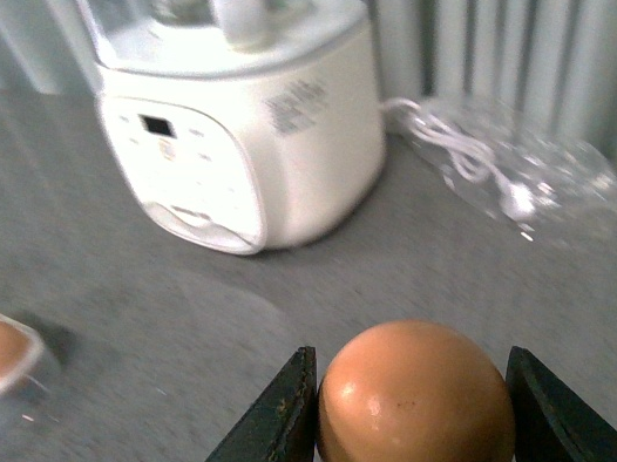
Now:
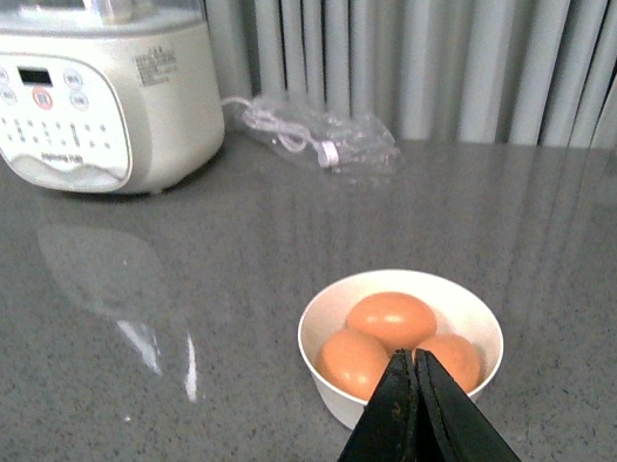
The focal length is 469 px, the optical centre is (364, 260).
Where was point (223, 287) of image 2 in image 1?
out of view
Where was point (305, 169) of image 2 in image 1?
[483, 215]
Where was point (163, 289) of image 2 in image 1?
hidden
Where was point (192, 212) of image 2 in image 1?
[333, 288]
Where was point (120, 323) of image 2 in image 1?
out of view
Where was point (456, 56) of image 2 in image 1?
out of view
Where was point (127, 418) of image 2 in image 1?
out of view
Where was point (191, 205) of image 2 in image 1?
[333, 273]
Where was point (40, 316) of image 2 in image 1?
[142, 459]
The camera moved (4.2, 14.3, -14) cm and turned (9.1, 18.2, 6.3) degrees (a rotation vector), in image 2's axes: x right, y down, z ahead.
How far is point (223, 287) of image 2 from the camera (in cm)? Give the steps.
Same point in image 1: out of view, so can't triangulate
Estimated depth: about 38.5 cm
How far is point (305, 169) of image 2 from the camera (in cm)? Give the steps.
Same point in image 1: (483, 215)
Lens distortion: small
Corrected for the turn = (483, 215) rotated by (-9.1, -18.2, -6.3) degrees = (330, 286)
Disparity in y = 286 - 169 = 117 px
Pixels from centre = 286 - 260 = 26 px
Depth = (focal length * move down - pixels from centre * move ahead) / disparity = (469 * 14.3 - 26 * (-14)) / 117 = (6706.7 - (-364)) / 117 = 7070.7 / 117 = 60.4 cm
